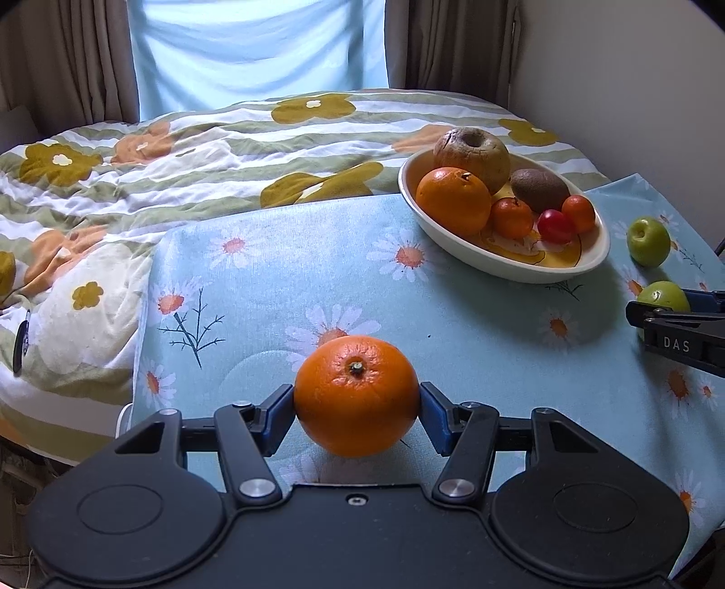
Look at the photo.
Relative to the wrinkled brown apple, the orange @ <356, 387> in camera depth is closer.
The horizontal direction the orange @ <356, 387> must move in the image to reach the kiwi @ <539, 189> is right.
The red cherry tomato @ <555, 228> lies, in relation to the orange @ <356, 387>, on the right side of it in the image.
